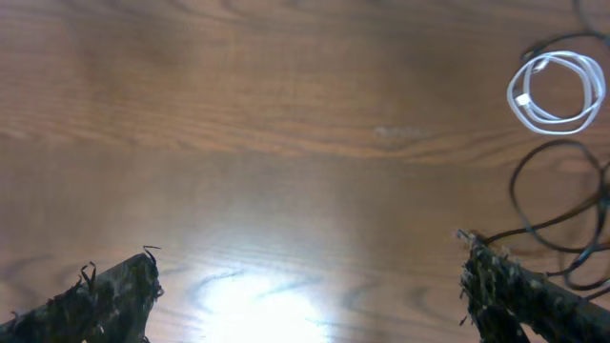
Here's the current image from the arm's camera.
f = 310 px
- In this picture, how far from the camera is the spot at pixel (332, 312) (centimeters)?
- About 45.1 cm.
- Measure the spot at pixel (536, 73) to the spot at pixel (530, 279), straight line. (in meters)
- About 0.526 m.
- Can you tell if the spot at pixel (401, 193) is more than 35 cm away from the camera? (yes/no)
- Yes.
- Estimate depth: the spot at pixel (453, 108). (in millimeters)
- About 466 mm.
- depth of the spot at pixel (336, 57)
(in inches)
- About 19.0 in.
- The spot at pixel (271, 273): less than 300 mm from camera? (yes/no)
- No.
